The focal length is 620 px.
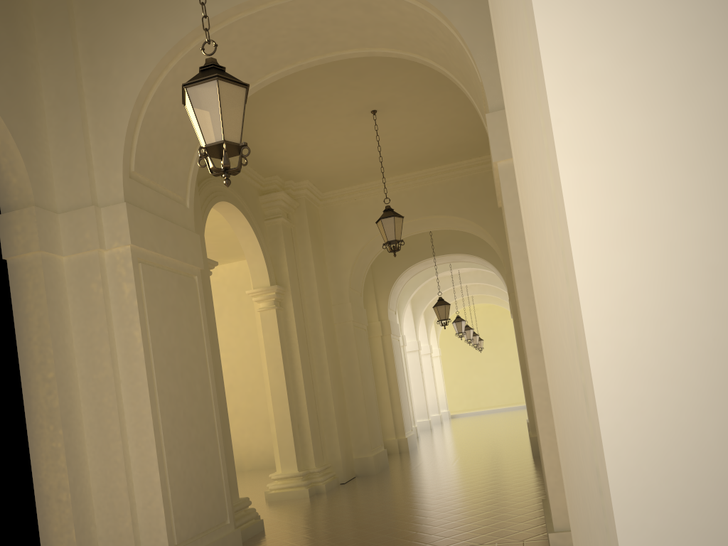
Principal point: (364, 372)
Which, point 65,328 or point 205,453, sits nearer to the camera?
point 65,328

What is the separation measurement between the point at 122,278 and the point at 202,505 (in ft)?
8.29

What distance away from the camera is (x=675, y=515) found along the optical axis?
84cm

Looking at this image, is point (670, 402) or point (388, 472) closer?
point (670, 402)

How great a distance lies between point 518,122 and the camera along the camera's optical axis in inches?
63.7

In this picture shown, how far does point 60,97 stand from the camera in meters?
6.26

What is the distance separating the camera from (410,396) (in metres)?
23.9

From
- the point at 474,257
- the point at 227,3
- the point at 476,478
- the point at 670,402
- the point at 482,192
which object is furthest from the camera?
the point at 474,257

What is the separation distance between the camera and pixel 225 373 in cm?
2008

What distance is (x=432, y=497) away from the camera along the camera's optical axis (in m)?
10.1

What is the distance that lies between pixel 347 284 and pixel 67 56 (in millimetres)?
8683

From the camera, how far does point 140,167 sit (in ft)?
21.3

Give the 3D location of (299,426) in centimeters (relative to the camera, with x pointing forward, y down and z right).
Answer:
(1284, 111, -133)

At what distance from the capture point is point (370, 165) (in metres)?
13.1

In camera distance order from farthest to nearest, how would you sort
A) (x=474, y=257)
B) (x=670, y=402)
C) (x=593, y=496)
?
1. (x=474, y=257)
2. (x=593, y=496)
3. (x=670, y=402)

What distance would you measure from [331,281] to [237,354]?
6.55 meters

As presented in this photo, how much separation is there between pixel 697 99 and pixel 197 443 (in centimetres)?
655

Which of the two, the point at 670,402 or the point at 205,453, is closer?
the point at 670,402

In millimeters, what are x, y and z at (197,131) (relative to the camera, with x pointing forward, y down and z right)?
(4231, -1639, -1128)

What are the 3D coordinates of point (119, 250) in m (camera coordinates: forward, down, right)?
(6.20, -1.21, -2.44)

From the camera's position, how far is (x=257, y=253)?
40.8 feet

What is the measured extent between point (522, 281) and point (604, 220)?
454 centimetres

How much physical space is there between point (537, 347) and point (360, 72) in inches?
241
